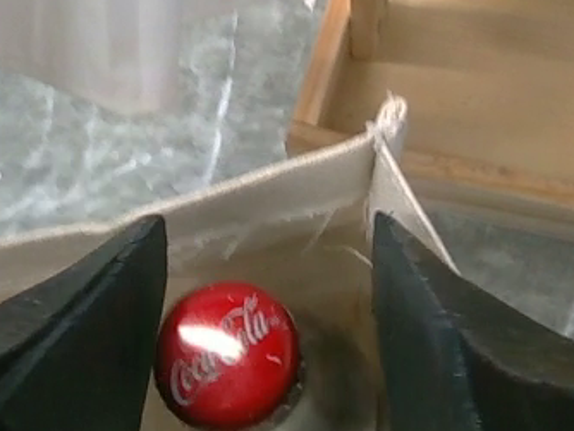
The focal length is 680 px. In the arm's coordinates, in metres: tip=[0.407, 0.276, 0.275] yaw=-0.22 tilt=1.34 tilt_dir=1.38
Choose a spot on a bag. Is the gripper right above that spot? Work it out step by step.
Bag: pixel (286, 229)
Going straight down, the gripper lands at: (293, 297)
Gap right in the picture ≈ 0.000 m
Gap up in the picture ≈ 0.012 m
Picture right, in the arm's axes = (cos(yaw), sin(yaw)) = (cos(-0.22), sin(-0.22)) = (0.976, -0.218)
Picture up, in the arm's axes = (-sin(yaw), cos(yaw)) = (0.218, 0.976)
Move = gap right * picture right + gap up * picture up = 0.000 * (0.976, -0.218) + 0.012 * (0.218, 0.976) = (0.003, 0.012) m
Goal = tip + move = (0.407, 0.276) + (0.003, 0.012) = (0.410, 0.288) m
Length of the move = sqrt(0.003^2 + 0.012^2) = 0.012 m
Lined up (within 0.02 m)? 0.012 < 0.02, so yes
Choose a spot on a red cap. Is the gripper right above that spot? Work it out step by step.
Red cap: pixel (229, 346)
Going straight down, the gripper lands at: (293, 297)
Gap right in the picture ≈ -0.003 m
Gap up in the picture ≈ -0.028 m
Picture right, in the arm's axes = (cos(yaw), sin(yaw)) = (cos(-0.22), sin(-0.22)) = (0.976, -0.218)
Picture up, in the arm's axes = (-sin(yaw), cos(yaw)) = (0.218, 0.976)
Move = gap right * picture right + gap up * picture up = -0.003 * (0.976, -0.218) + (-0.028) * (0.218, 0.976) = (-0.009, -0.027) m
Goal = tip + move = (0.407, 0.276) + (-0.009, -0.027) = (0.398, 0.249) m
Length of the move = sqrt((-0.009)^2 + (-0.027)^2) = 0.028 m
Lined up (within 0.02 m)? 0.028 >= 0.02, so no
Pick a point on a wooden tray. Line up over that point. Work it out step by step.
Wooden tray: pixel (535, 67)
Going straight down, the gripper lands at: (293, 297)
Gap right in the picture ≈ 0.140 m
Gap up in the picture ≈ 0.202 m
Picture right, in the arm's axes = (cos(yaw), sin(yaw)) = (cos(-0.22), sin(-0.22)) = (0.976, -0.218)
Picture up, in the arm's axes = (-sin(yaw), cos(yaw)) = (0.218, 0.976)
Move = gap right * picture right + gap up * picture up = 0.140 * (0.976, -0.218) + 0.202 * (0.218, 0.976) = (0.181, 0.167) m
Goal = tip + move = (0.407, 0.276) + (0.181, 0.167) = (0.588, 0.443) m
Length of the move = sqrt(0.181^2 + 0.167^2) = 0.246 m
Lined up to begin with (within 0.02 m)? 0.246 >= 0.02, so no
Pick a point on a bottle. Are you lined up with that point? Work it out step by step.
Bottle: pixel (270, 388)
Going straight down, the gripper lands at: (293, 297)
Gap right in the picture ≈ 0.005 m, after correcting for the viewing angle (in raw pixels, the point is left of the landing spot)
Gap up in the picture ≈ -0.036 m
Picture right, in the arm's axes = (cos(yaw), sin(yaw)) = (cos(-0.22), sin(-0.22)) = (0.976, -0.218)
Picture up, in the arm's axes = (-sin(yaw), cos(yaw)) = (0.218, 0.976)
Move = gap right * picture right + gap up * picture up = 0.005 * (0.976, -0.218) + (-0.036) * (0.218, 0.976) = (-0.003, -0.036) m
Goal = tip + move = (0.407, 0.276) + (-0.003, -0.036) = (0.404, 0.240) m
Length of the move = sqrt((-0.003)^2 + (-0.036)^2) = 0.036 m
Lined up (within 0.02 m)? 0.036 >= 0.02, so no
